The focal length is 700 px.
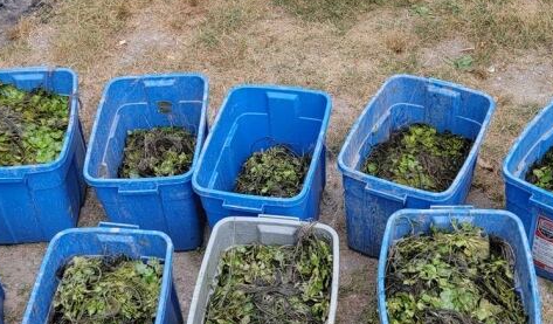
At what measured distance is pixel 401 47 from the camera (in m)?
5.22

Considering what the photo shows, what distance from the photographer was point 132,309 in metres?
3.27

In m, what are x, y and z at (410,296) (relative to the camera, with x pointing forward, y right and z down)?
(3.19, 0.61, 0.61)

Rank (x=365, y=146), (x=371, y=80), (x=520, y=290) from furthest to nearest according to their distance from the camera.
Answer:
1. (x=371, y=80)
2. (x=365, y=146)
3. (x=520, y=290)

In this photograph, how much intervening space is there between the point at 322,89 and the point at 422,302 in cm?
220

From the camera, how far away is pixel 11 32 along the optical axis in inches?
221

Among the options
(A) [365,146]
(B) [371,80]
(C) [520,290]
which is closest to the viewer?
(C) [520,290]

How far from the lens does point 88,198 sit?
4.37m

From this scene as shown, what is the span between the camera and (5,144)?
4001mm

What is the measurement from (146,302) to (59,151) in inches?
47.6

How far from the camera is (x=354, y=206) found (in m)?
3.71

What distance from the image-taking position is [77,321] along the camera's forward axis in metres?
3.21

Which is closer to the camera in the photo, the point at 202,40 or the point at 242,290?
the point at 242,290

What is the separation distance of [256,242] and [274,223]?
0.17m

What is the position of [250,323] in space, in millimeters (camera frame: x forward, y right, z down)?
(3181, -117, 735)

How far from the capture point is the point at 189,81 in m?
4.22

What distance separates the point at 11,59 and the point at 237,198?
281 cm

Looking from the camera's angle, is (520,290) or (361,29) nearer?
(520,290)

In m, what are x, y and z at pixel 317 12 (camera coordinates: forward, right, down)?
(5.58, 0.32, -1.18)

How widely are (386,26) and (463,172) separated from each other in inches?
86.3

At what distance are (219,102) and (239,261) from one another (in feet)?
5.74

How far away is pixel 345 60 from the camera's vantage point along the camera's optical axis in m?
5.18
